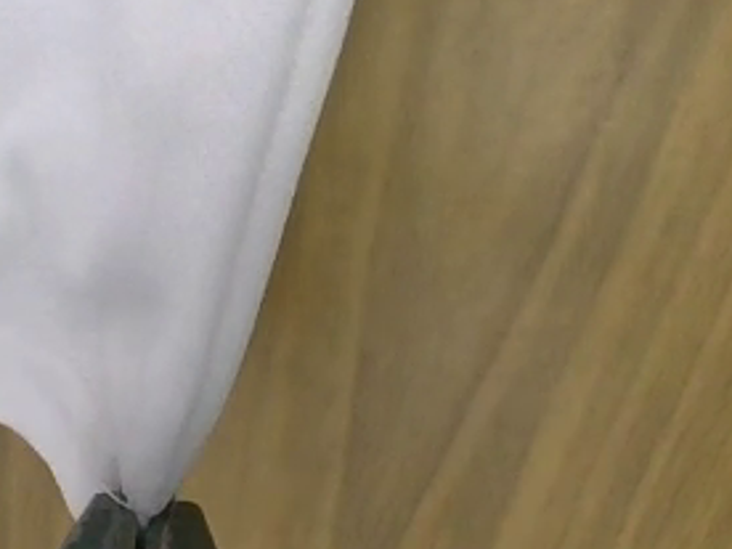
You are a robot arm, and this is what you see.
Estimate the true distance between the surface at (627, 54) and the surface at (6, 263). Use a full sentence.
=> The Euclidean distance from the surface at (627, 54) to the surface at (6, 263) measures 10.0 centimetres.
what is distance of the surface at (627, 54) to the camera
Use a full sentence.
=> The range from the camera to the surface at (627, 54) is 16.2 centimetres.
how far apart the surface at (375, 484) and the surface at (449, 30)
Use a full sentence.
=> The estimated distance from the surface at (449, 30) to the surface at (375, 484) is 7.8 centimetres.
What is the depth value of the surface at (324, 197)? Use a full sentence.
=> From where the picture was taken, the surface at (324, 197) is about 16.6 centimetres away.
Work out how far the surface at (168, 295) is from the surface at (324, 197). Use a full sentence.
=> Measured in 3D, the distance from the surface at (168, 295) to the surface at (324, 197) is 3.0 centimetres.
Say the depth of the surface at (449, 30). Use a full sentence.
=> The distance from the camera to the surface at (449, 30) is 15.8 centimetres.
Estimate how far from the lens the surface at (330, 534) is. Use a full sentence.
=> The distance between the lens and the surface at (330, 534) is 18.9 centimetres.
